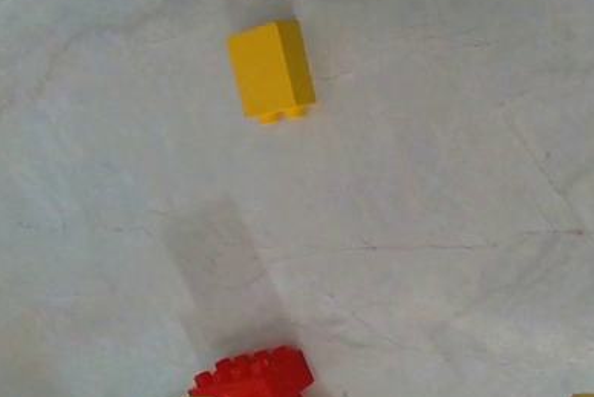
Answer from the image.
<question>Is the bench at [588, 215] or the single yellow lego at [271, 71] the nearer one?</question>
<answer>The bench</answer>
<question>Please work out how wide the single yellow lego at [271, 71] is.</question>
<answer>3.5 cm</answer>
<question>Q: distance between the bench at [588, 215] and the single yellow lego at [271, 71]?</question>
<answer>14.7 cm</answer>
